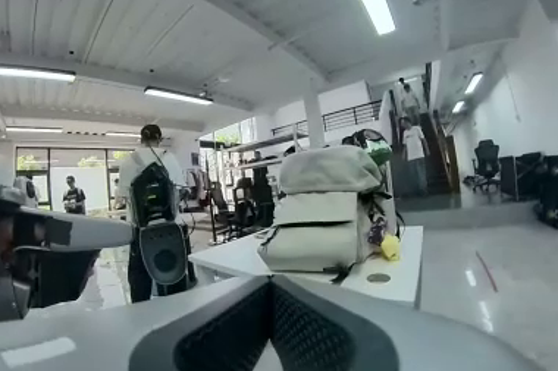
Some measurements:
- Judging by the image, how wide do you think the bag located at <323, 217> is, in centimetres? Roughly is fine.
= 28
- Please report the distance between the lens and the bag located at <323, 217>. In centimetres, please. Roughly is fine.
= 56
